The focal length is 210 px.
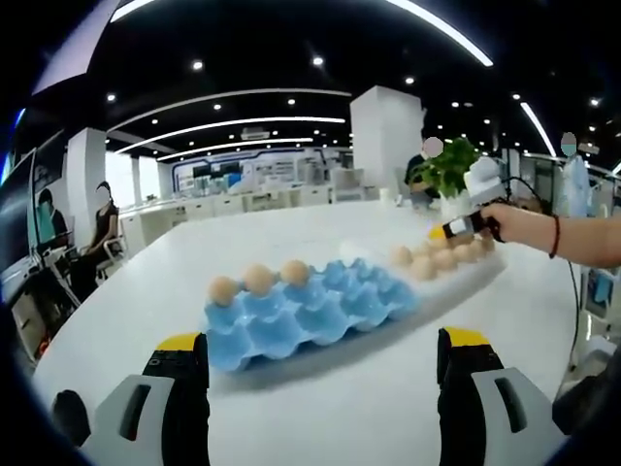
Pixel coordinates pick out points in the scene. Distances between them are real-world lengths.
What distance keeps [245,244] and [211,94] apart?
13.375ft

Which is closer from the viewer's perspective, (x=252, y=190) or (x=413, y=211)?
(x=413, y=211)

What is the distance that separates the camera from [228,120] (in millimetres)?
4355

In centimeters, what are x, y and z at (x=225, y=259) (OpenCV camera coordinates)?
(-21.5, 5.1, 44.0)

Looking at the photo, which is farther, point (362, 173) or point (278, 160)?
point (278, 160)

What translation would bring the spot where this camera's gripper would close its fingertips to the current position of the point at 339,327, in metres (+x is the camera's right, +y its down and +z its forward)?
(0.022, 0.035, 0.057)

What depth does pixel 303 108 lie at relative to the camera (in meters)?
4.490

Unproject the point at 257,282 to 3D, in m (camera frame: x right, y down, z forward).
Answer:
(-0.075, 0.056, 0.242)

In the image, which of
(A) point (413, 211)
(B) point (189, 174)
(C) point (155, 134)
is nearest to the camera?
(A) point (413, 211)

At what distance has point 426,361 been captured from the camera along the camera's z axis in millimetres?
152

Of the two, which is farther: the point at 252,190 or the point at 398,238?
the point at 252,190

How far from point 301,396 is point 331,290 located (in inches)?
4.76

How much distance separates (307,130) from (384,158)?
11.158ft

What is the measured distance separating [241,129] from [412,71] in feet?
16.004

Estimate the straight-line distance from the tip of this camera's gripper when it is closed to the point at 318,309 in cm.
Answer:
8.6

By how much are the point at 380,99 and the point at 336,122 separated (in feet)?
8.913

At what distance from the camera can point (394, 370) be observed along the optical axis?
151 mm

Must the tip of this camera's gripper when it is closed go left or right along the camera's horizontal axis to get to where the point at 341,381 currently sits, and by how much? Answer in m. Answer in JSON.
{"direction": "right", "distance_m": 0.022}

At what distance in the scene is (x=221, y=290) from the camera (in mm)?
222

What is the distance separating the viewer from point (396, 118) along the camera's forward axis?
10.285 feet

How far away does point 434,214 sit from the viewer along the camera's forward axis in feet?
2.798

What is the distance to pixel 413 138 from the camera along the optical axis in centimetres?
331.2

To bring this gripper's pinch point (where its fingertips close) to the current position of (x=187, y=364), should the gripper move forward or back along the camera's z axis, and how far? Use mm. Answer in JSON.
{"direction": "back", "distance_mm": 58}

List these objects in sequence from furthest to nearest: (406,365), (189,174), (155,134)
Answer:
1. (189,174)
2. (155,134)
3. (406,365)

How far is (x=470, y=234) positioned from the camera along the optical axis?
0.304 m

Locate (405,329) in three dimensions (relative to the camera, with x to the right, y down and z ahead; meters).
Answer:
(0.098, 0.104, 0.202)

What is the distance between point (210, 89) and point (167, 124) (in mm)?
2038
